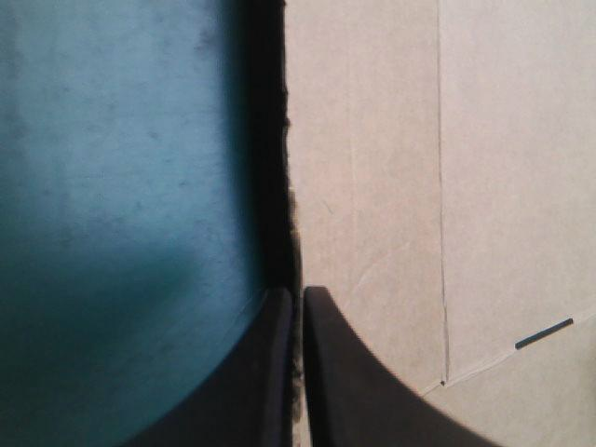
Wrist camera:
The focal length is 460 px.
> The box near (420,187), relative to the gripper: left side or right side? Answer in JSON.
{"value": "right"}
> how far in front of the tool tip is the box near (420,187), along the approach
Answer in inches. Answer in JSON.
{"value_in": 4.2}
